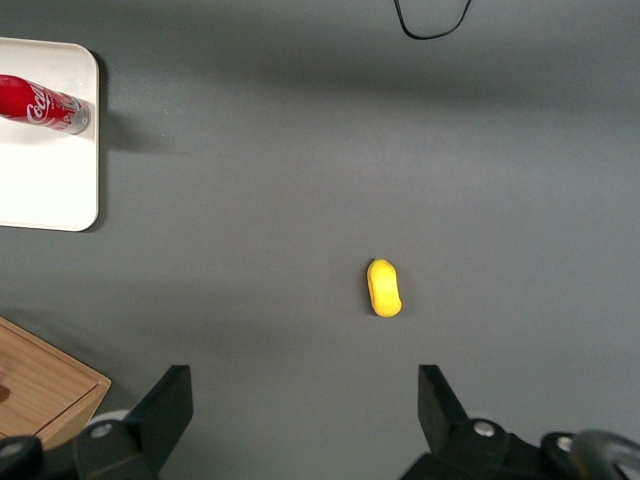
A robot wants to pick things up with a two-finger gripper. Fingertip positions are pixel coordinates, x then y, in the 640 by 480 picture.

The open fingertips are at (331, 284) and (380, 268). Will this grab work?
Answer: No

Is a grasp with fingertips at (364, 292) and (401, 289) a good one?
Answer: Yes

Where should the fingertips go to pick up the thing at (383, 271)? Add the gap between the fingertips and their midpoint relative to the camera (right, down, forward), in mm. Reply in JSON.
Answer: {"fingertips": [[362, 289], [401, 283]], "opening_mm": 60, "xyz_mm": [86, 69, 580]}

